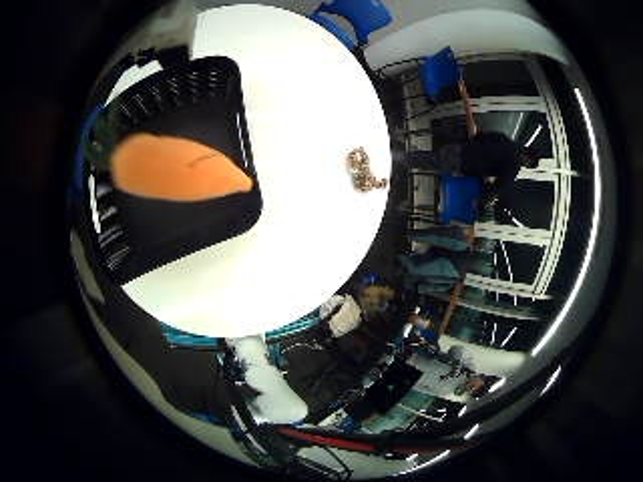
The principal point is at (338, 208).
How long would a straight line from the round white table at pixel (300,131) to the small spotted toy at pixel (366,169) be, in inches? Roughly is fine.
9
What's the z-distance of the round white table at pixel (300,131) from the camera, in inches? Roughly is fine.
14
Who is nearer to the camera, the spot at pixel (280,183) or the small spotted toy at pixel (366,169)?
spot at pixel (280,183)
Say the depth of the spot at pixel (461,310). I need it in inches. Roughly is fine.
77
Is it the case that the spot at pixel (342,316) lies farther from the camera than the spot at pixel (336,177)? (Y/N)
Y
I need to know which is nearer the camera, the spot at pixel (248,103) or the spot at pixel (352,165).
spot at pixel (248,103)
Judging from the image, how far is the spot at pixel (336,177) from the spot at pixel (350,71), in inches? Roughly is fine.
17
